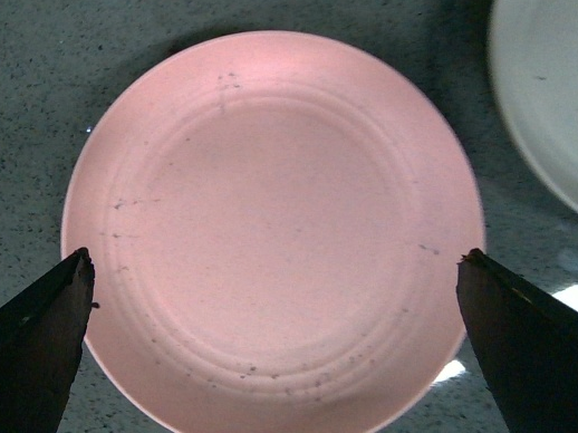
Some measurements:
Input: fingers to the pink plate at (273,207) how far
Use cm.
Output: approx. 15.8 centimeters
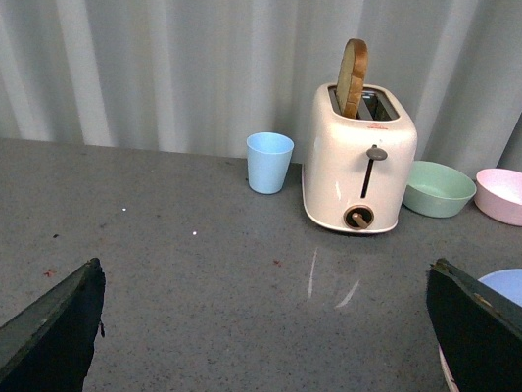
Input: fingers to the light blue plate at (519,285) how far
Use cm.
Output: approx. 42.3 centimeters
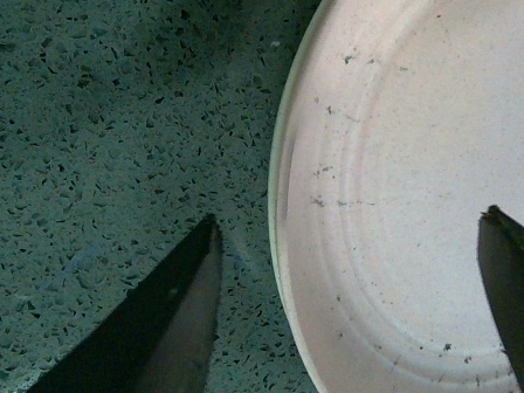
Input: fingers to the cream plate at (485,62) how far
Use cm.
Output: approx. 10.7 centimeters
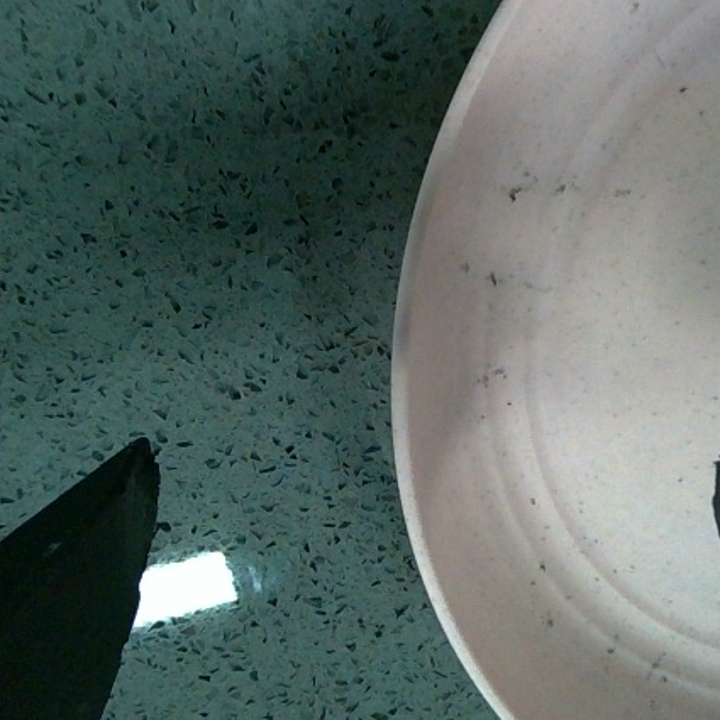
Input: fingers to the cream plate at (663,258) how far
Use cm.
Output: approx. 6.8 centimeters
